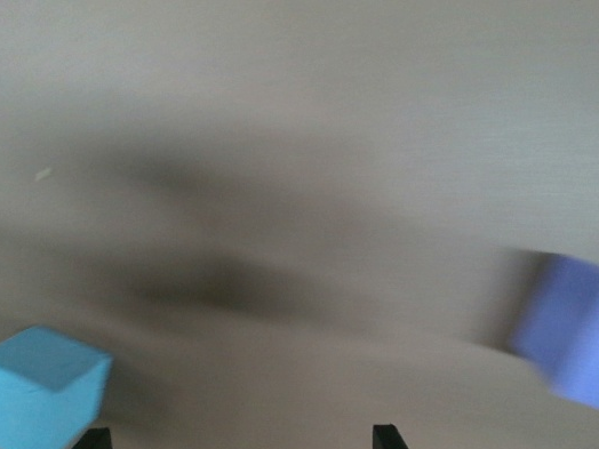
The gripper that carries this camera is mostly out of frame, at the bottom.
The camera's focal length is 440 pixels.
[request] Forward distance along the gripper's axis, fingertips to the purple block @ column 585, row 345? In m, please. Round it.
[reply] 0.04 m ahead.
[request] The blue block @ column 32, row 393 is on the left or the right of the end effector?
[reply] Left, that's it.
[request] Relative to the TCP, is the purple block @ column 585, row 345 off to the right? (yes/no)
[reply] Yes
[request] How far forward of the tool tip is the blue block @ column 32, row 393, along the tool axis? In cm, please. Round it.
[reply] Roughly 10 cm ahead of the tips.
